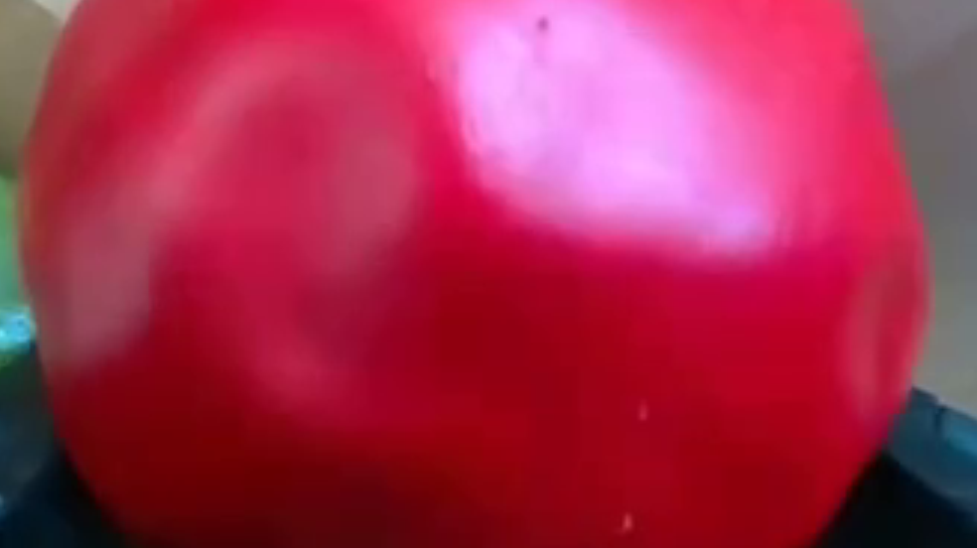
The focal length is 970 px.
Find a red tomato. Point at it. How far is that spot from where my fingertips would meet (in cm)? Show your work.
Where the fingertips would meet: pixel (438, 318), depth ~ 11.0 cm
Red tomato: pixel (475, 233), depth ~ 5.5 cm
Forward = object depth - fingertip depth = 5.5 - 11.0 = -5.5 cm
Right of the fingertips ~ -0.3 cm
Down from the fingertips ~ -1.4 cm
Total distance = sqrt(forward**2 + right**2 + down**2) = sqrt((-5.5)**2 + (-0.3)**2 + (-1.4)**2) = 5.7 cm
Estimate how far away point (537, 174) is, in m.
0.055
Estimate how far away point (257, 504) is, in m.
0.061
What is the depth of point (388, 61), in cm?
5.5
